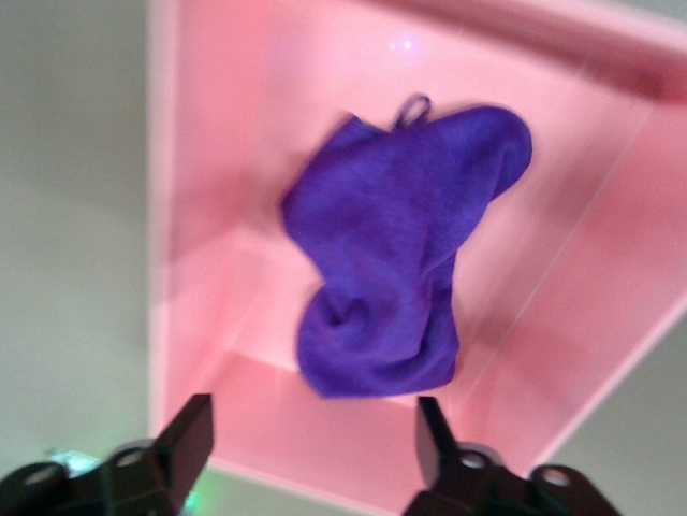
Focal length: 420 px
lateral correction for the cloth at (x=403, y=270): right
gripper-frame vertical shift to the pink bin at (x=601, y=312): up 2.3 cm
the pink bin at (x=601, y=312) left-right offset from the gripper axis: right 15.2 cm
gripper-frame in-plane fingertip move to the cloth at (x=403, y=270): right 4.8 cm; up 4.1 cm
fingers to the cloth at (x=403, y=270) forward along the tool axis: 10.4 cm
